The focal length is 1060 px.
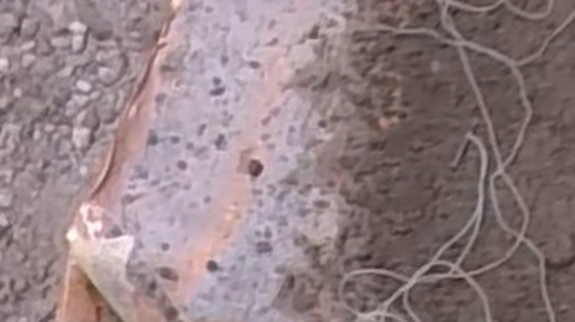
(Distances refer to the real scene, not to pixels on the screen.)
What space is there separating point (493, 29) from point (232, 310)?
30.8cm

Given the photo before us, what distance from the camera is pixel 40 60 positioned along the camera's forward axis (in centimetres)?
92.6

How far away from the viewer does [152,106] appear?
77.6cm

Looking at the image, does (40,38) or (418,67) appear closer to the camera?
(418,67)

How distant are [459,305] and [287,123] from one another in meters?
0.187

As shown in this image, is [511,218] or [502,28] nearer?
[511,218]

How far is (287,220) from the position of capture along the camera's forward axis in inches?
28.45

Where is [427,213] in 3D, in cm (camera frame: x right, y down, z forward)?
(9.5, 3.6, 71.6)

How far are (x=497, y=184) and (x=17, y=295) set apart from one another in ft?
1.198

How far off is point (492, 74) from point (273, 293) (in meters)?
0.243

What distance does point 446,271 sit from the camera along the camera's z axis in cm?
68.8

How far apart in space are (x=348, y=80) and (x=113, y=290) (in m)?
0.257

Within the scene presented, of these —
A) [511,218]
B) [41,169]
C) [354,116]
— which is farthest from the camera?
[41,169]

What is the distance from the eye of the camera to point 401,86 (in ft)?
2.600

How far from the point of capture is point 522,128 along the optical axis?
0.753 metres

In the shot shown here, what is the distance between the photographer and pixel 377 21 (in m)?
0.831

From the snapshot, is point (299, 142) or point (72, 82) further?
point (72, 82)

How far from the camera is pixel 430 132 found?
30.13 inches

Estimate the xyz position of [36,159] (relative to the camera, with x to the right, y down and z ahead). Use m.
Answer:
(-0.202, -0.001, 0.860)

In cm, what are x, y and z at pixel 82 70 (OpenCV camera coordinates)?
(-17.6, -7.7, 91.5)

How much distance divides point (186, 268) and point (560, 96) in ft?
0.981

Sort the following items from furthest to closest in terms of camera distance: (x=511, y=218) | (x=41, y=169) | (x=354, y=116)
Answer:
(x=41, y=169)
(x=354, y=116)
(x=511, y=218)

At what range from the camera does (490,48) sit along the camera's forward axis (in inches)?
31.66
